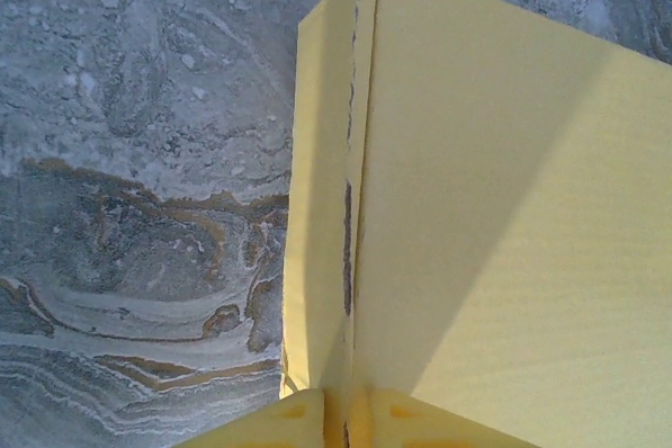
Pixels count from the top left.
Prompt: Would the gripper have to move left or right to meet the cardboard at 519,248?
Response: right

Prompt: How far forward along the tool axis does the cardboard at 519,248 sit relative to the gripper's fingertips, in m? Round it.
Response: 0.03 metres

